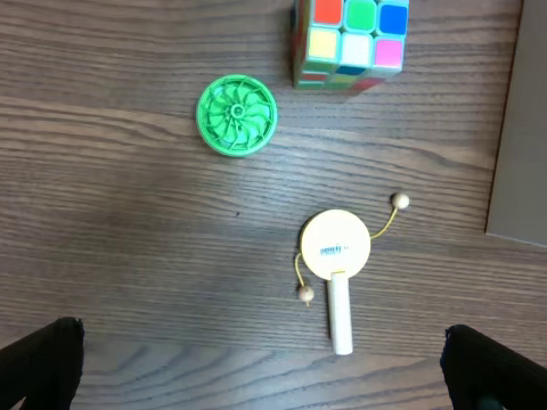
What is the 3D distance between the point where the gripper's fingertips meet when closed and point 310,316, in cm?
18.8

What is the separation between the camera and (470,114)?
0.278 meters

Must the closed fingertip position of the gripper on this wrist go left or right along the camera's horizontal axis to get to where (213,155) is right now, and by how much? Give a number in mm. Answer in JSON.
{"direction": "left", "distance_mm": 38}

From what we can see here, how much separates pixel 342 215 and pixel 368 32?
0.118 meters

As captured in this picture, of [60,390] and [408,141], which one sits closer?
[60,390]

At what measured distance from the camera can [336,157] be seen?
0.267m

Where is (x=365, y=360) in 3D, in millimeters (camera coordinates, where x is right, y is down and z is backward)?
(70, 119, -283)

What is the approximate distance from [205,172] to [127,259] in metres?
0.081

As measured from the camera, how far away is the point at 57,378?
83 millimetres

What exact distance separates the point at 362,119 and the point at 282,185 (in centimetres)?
7.5

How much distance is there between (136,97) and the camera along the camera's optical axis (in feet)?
0.808

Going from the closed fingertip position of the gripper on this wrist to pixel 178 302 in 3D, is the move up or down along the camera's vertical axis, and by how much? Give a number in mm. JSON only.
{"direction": "down", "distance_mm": 35}

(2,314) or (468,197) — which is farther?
(468,197)

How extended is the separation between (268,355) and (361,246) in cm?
10.6

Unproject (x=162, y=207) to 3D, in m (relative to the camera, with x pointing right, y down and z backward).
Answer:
(-0.077, 0.002, -0.254)

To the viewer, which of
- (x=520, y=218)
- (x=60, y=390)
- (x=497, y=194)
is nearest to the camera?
(x=60, y=390)

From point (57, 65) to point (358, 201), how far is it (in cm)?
22.5

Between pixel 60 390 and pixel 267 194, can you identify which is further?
pixel 267 194

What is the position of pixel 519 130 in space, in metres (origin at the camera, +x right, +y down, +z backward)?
(0.174, -0.053, -0.265)

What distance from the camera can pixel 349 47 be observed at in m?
0.205

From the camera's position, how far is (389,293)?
28.1cm

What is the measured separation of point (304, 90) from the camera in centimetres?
26.1

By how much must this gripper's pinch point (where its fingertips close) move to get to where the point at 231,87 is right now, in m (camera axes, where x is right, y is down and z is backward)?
(-0.023, -0.108, -0.137)

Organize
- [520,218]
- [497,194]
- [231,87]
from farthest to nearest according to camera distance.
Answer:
[497,194] > [520,218] > [231,87]

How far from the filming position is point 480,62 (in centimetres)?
27.5

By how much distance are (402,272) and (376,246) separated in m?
0.030

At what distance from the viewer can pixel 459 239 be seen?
285mm
